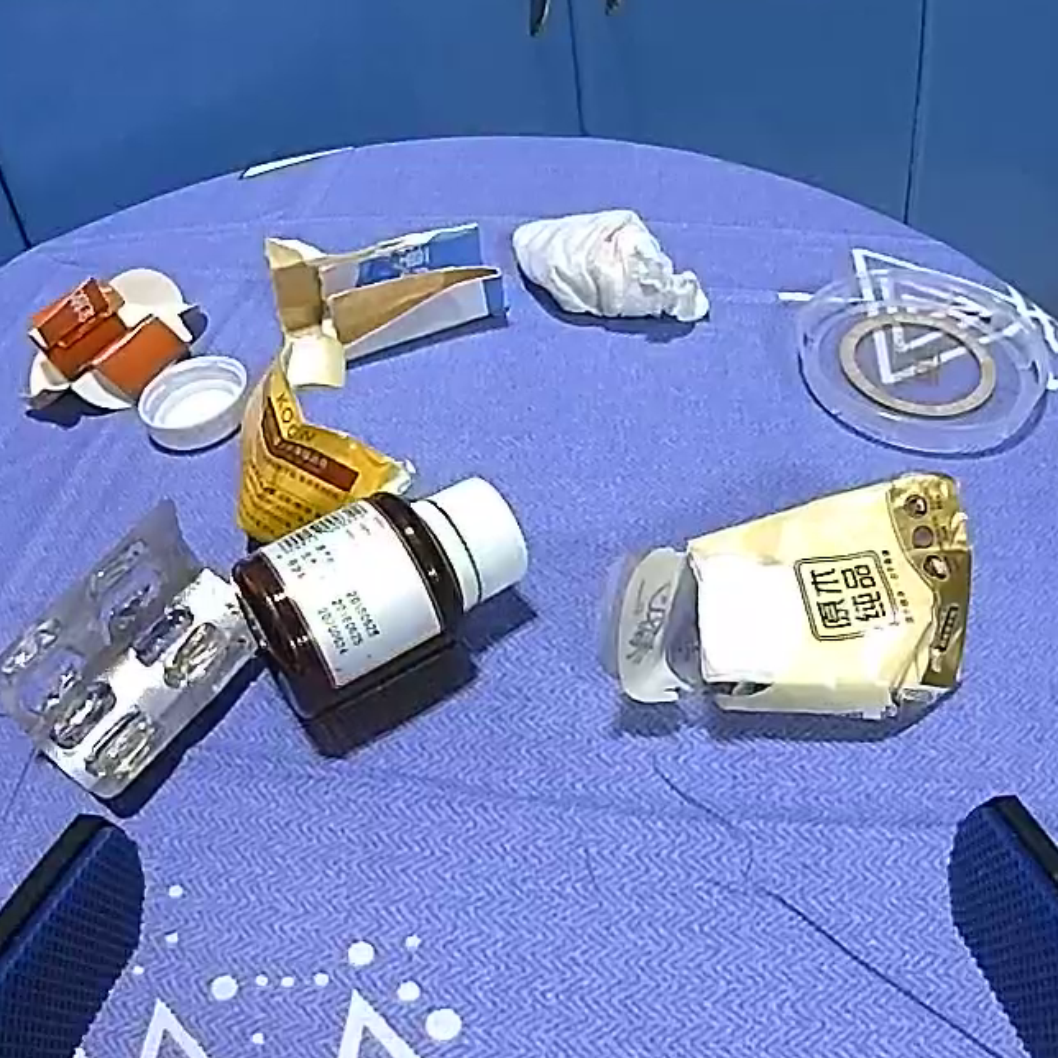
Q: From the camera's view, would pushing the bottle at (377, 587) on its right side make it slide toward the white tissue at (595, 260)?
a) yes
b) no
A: b
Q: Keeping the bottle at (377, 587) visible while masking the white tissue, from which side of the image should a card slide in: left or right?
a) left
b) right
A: b
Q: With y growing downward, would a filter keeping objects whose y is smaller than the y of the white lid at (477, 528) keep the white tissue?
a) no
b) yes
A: b
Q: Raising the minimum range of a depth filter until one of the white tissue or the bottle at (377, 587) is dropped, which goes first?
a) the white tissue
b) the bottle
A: b
